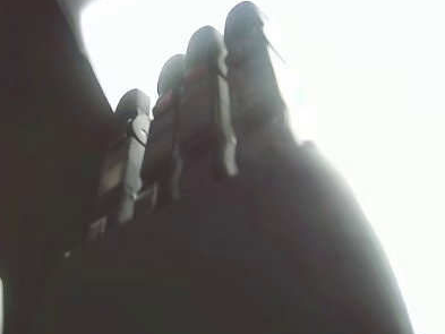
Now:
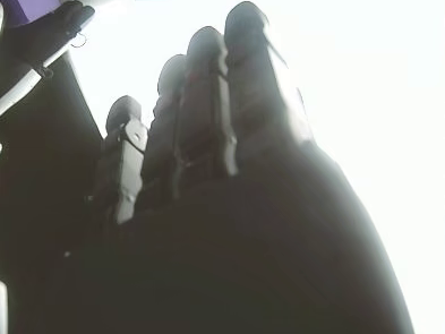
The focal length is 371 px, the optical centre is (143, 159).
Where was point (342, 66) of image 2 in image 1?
[370, 37]
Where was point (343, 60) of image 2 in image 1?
[371, 31]
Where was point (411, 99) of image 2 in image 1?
out of view
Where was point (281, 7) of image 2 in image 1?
out of view
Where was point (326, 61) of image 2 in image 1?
[353, 34]
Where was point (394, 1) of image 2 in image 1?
out of view
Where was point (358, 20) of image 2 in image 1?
out of view
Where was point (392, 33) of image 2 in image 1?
out of view
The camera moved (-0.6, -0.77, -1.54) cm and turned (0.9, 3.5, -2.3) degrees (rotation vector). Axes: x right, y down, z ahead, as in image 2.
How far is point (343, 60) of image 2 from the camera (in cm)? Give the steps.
Match in image 1: (371, 31)
Lens distortion: small
With the camera's turn undone = (371, 31) rotated by (-0.9, -3.5, 2.3) degrees = (344, 50)
Parallax in y = 50 − 60 = -10 px
Pixels from centre = 50 − 159 = -109 px
Depth = (focal length × move down − pixels from centre × move ahead) / parallax = (371 × (-0.77) − (-109) × (-1.54)) / (-10) = (-285.67 − 167.86) / (-10) = -453.53 / (-10) = 45.4 cm
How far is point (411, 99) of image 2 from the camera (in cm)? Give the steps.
Match in image 1: out of view, so can't triangulate
Estimated depth ≈ 43.5 cm
